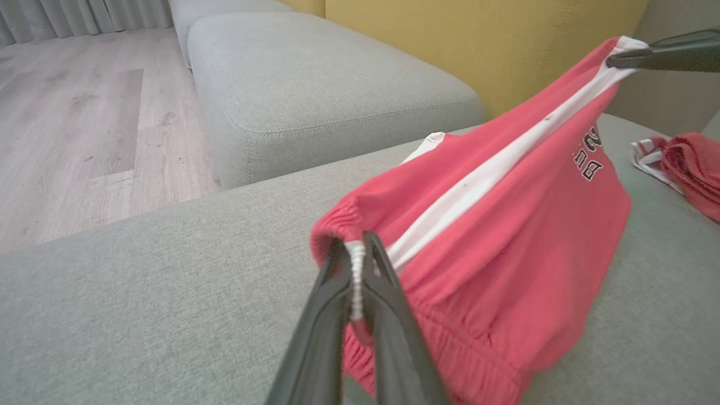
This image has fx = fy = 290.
Prompt: Determine whether the spot at <325, 108> is positioned at a distance of less than 1000 mm from the camera.
Response: yes

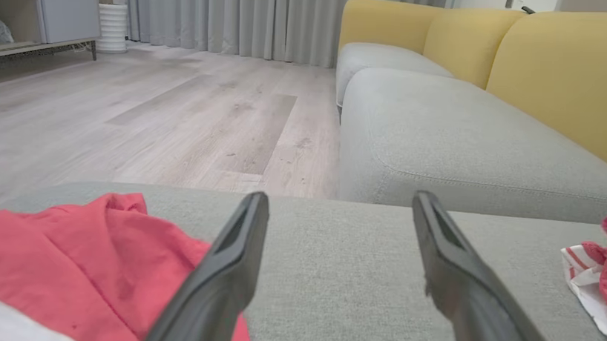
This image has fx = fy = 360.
Prompt: Determine whether the spot at <304, 233> is positioned at a distance of less than 700 mm from the camera.
Response: yes

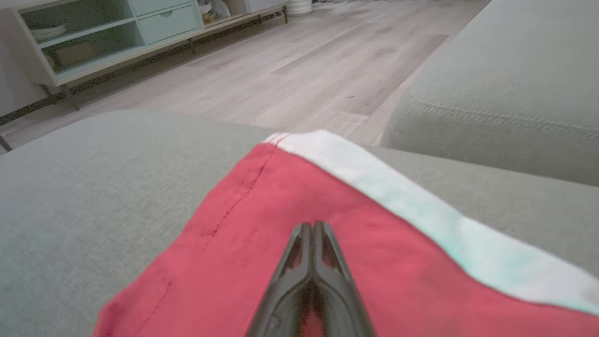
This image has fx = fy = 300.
Prompt: Determine whether the spot at <396, 15> is positioned at a distance of less than 1200 mm from the camera.
Response: no

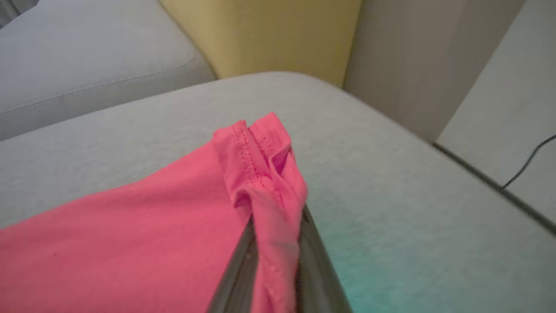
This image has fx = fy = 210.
Prompt: Determine whether the spot at <185, 193> is positioned at a distance of less than 340 mm from the camera.
Response: yes

